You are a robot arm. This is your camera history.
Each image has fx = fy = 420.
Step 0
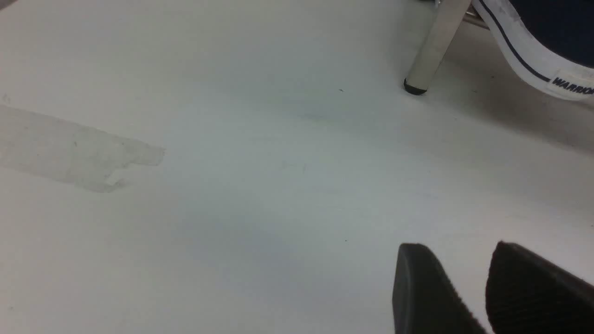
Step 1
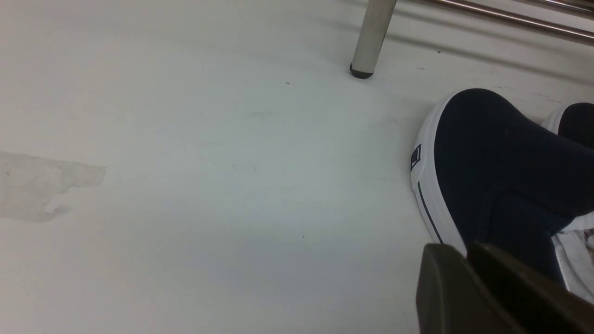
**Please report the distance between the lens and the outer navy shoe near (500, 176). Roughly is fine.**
24 centimeters

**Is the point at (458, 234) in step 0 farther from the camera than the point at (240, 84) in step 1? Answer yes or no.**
No

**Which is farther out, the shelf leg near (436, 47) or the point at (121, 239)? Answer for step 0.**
The shelf leg near (436, 47)

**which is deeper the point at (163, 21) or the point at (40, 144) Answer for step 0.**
The point at (163, 21)

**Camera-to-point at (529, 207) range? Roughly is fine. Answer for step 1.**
23 centimeters

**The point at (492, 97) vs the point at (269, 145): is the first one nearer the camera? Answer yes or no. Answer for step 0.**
No

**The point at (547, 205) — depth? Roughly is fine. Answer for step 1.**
22 centimeters

